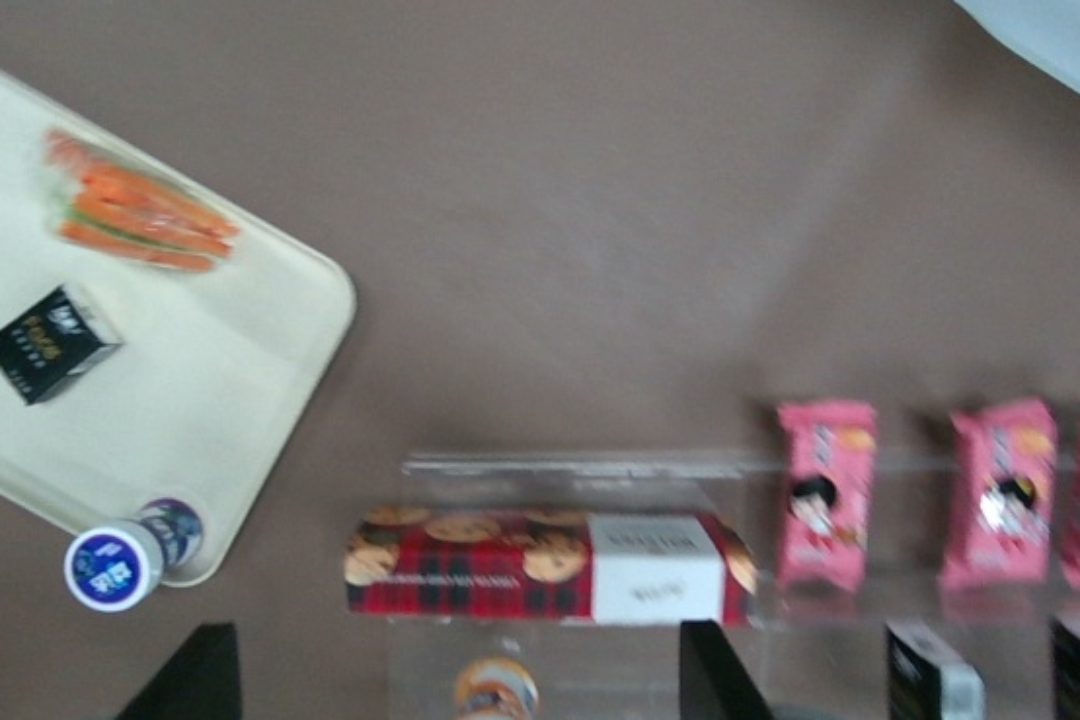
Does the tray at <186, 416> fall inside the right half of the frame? no
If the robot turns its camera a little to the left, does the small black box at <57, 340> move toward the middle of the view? yes
